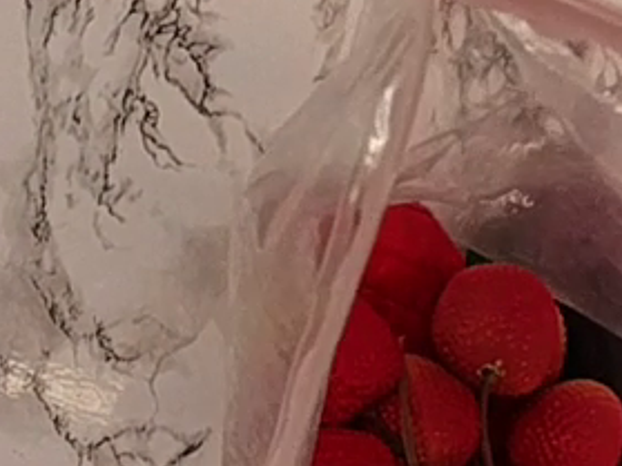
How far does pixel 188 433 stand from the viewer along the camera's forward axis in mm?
279

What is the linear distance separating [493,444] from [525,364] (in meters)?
0.029

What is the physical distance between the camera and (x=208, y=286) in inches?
11.42

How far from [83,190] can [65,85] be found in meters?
0.041

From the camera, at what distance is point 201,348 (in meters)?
0.286

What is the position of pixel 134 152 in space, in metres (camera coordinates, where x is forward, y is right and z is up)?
(0.284, -0.067, 0.030)

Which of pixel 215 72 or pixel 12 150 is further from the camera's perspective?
pixel 215 72

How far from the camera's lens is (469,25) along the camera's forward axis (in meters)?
0.357

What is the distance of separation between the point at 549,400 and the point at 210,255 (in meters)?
0.139

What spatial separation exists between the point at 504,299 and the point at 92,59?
0.178m

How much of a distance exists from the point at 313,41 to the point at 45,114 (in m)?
0.119

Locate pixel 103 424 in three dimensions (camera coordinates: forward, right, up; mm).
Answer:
(267, -75, -70)

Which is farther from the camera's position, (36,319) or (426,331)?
(36,319)

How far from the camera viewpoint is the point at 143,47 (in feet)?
0.956

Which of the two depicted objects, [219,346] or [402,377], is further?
[219,346]

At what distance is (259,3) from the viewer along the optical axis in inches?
12.41

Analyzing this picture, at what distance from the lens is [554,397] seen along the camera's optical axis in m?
0.217

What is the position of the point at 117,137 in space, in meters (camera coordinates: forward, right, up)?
(0.283, -0.073, 0.036)

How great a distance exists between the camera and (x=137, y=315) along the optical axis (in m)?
0.277

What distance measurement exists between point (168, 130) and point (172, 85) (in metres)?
0.018

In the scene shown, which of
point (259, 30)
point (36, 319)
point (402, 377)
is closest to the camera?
point (402, 377)

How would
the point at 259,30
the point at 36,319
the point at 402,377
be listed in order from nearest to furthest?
the point at 402,377
the point at 36,319
the point at 259,30

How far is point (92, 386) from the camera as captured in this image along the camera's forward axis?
26.7 cm
